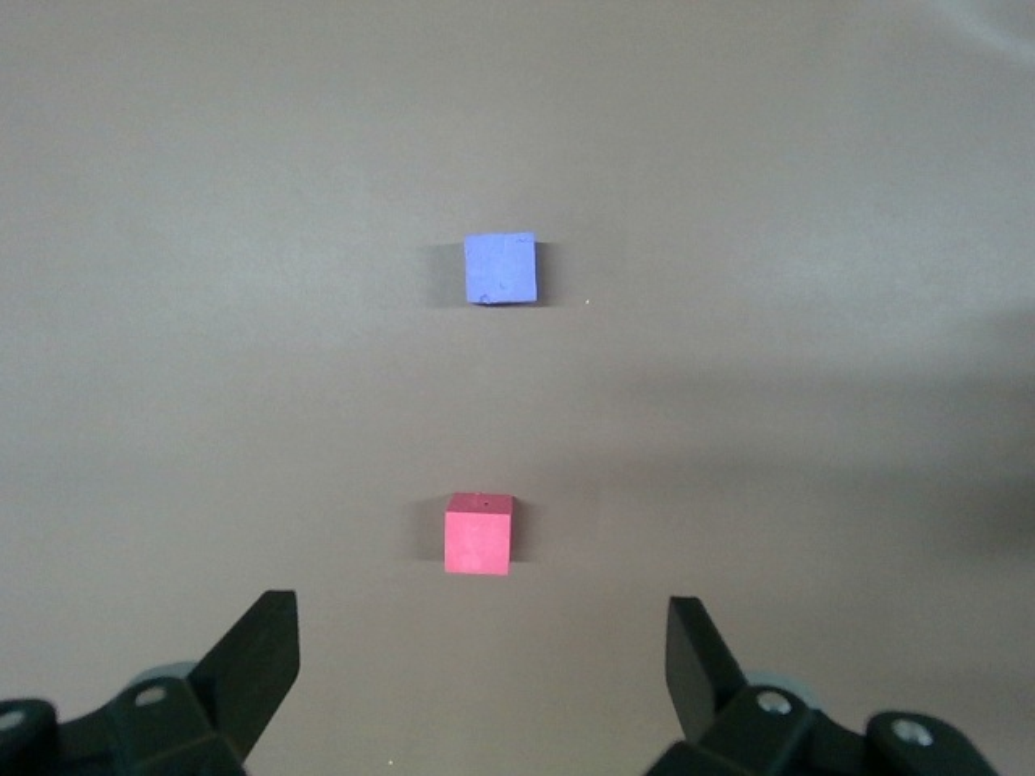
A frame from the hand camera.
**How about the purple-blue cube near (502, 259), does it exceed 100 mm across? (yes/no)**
no

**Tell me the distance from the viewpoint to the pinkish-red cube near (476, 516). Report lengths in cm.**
Maybe 57.8 cm.

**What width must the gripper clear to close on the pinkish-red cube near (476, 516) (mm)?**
The pinkish-red cube near (476, 516): about 60 mm.

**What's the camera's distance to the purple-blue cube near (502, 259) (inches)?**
21.5 in from the camera.

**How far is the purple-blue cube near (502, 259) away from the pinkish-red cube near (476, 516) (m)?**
About 0.233 m, straight-line.

